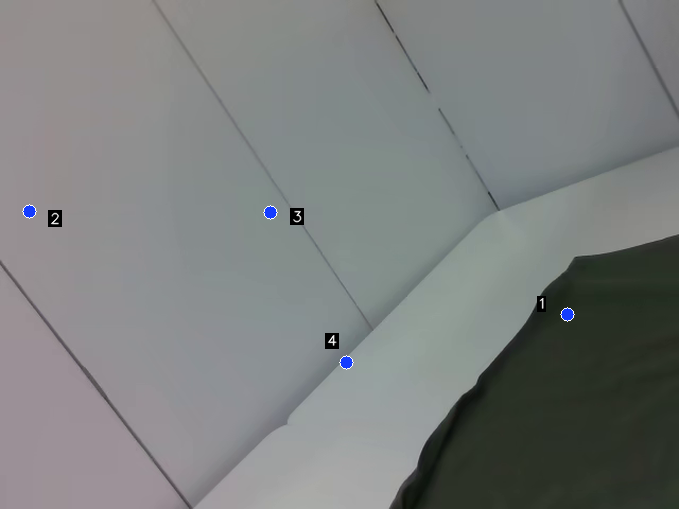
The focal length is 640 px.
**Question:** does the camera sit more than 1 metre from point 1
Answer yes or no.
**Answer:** no

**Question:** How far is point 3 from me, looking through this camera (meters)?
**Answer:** I'd say 0.995 metres.

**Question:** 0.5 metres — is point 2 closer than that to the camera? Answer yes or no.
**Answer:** no

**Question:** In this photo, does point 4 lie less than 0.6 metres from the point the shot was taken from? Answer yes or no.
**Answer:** no

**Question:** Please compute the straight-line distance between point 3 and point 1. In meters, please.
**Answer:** approx 0.492 metres

